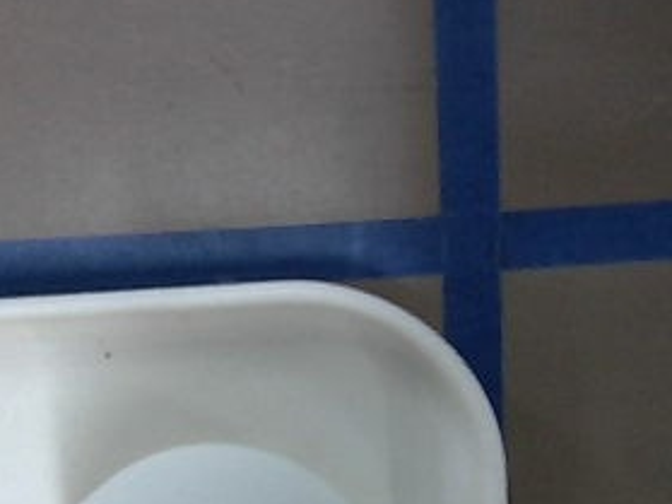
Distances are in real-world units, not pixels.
> What distance is there between the spot at pixel [396, 8] and the spot at pixel [665, 165]?
roughly 0.051 meters
> How far back from the lens is the spot at pixel [208, 133]?
roughly 0.188 meters
> So is the spot at pixel [444, 54] further from the camera than 0.08 meters, would you say? Write 1 for yes and 0 for no.
1
> How far back from the lens is the spot at pixel [665, 165]?
roughly 0.187 meters
> Can you tell if the spot at pixel [396, 8] is more than 0.4 meters away from the camera? Write 1 for yes and 0 for no.
0
> How much is the distance from the spot at pixel [27, 495] to the spot at pixel [208, 133]?
roughly 0.072 meters
> Along the viewing direction, how far away is the spot at pixel [227, 297]?
roughly 0.186 meters
